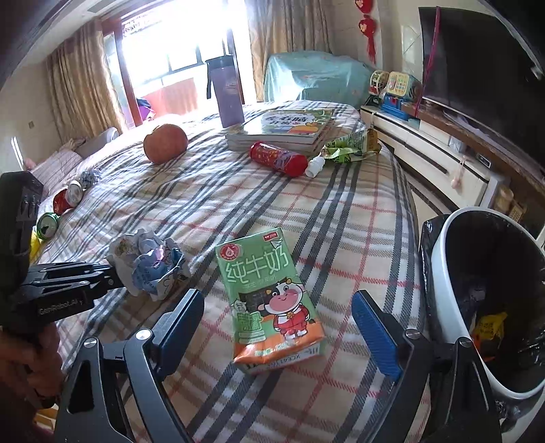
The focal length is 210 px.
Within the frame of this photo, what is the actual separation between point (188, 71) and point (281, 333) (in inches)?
163.93

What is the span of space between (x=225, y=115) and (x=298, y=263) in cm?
47.0

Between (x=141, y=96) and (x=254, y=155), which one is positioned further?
(x=141, y=96)

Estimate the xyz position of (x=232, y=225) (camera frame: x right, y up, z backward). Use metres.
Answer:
(-0.042, 0.009, -0.197)

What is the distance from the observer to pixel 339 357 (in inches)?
4.20

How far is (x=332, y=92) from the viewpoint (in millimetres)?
1338

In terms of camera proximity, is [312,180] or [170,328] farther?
[312,180]

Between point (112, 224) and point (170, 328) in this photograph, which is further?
point (112, 224)

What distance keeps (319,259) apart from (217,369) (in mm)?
111

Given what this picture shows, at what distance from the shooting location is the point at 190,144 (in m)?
0.404

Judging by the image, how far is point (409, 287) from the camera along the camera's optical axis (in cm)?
12.4

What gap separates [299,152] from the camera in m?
0.296

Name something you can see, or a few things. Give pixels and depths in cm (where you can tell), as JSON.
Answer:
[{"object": "green milk carton", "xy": [272, 296], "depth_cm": 11.4}, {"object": "TV cabinet", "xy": [442, 160], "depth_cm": 79.8}, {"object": "black liner", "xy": [490, 306]}, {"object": "apple", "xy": [165, 143], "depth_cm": 34.5}, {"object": "small white bottle", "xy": [315, 166], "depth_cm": 24.7}, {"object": "green wrapper", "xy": [347, 150], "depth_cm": 24.3}]

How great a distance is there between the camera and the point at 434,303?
10.8cm

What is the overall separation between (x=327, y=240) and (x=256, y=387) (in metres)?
0.126

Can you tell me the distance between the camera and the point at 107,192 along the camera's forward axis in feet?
1.018

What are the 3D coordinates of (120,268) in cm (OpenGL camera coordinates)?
(-11.9, -2.6, -12.5)

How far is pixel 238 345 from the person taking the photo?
96 millimetres
